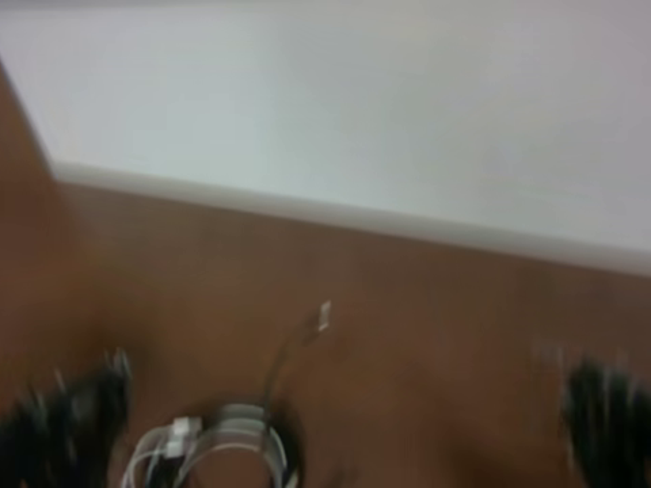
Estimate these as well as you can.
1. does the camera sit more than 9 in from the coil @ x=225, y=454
yes
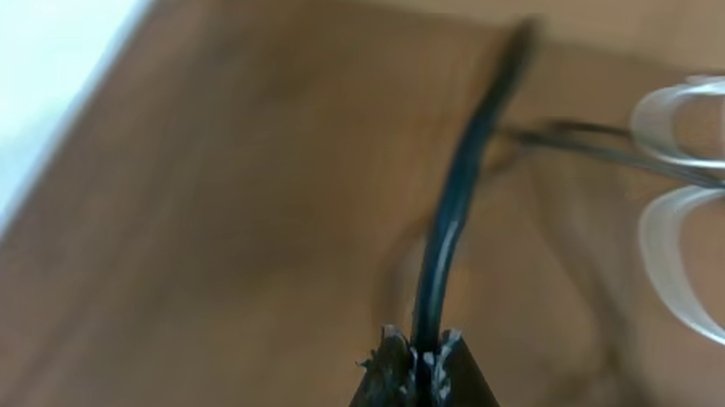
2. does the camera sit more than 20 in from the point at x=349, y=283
no
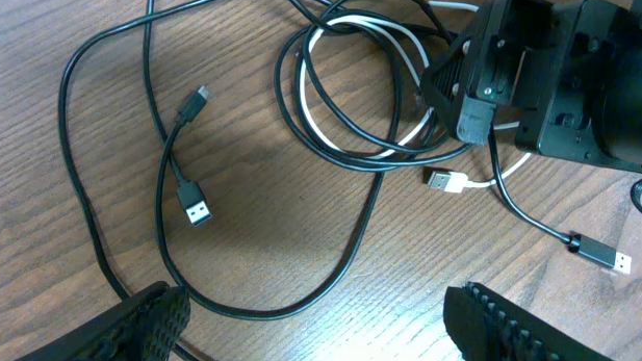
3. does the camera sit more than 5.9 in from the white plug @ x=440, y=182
yes
